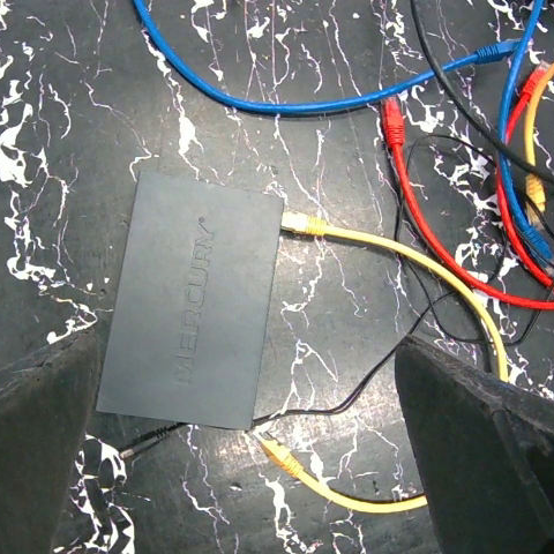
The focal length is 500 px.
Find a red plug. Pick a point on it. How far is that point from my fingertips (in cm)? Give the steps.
Where the fingertips would meet: pixel (245, 341), depth ≈ 14.9 cm
Red plug: pixel (392, 118), depth ≈ 37.7 cm
Forward = object depth − fingertip depth = 37.7 − 14.9 = 22.8 cm
Right of the fingertips ≈ 10.9 cm
Down from the fingertips ≈ -14.2 cm
Total distance = √(forward² + right² + down²) = √(22.8² + 10.9² + (-14.2)²) = 29.0 cm
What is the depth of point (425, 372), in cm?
12.4
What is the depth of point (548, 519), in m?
0.073
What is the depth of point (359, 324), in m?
0.369
